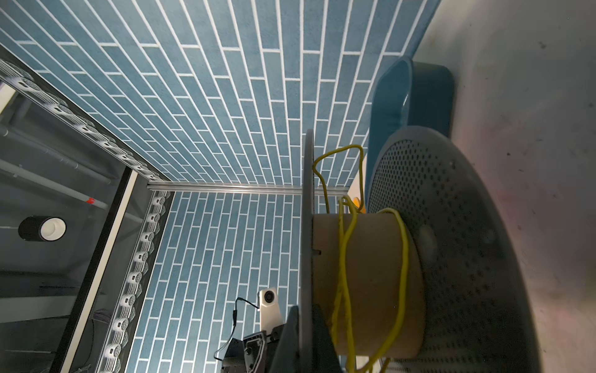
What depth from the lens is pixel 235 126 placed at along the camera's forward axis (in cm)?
63.7

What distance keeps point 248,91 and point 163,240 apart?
2.470 ft

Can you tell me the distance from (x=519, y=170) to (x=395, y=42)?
335 millimetres

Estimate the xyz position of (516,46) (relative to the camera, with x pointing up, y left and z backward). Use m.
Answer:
(0.132, -0.201, -0.198)

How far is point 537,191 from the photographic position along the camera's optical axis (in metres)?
0.175

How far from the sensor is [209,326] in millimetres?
798

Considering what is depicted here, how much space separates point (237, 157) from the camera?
78.9cm

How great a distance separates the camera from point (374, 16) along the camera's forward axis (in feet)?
1.207

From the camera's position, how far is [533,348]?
61 millimetres

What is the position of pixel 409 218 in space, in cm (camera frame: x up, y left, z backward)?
(-1.4, -6.7, -13.1)

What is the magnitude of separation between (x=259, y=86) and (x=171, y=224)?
0.752m

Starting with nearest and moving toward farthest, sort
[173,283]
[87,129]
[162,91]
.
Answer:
[162,91] < [87,129] < [173,283]

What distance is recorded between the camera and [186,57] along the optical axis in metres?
0.445

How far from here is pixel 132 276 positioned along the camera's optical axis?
855 mm

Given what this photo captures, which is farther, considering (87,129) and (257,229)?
(257,229)

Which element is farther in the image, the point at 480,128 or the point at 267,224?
the point at 267,224

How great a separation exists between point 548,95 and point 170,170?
1.047 meters
